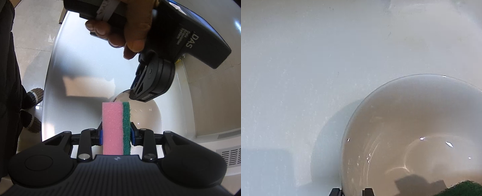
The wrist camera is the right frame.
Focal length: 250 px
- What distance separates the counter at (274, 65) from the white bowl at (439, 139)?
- 20.1 centimetres
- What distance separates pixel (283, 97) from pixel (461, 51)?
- 24.3 centimetres
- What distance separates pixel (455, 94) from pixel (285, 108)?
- 16.9 centimetres
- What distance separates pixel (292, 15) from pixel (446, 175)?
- 29.1 centimetres
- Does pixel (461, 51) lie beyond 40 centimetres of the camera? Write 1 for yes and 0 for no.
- 0
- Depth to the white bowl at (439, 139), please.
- 21.8 centimetres
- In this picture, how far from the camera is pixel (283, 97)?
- 26.7 centimetres
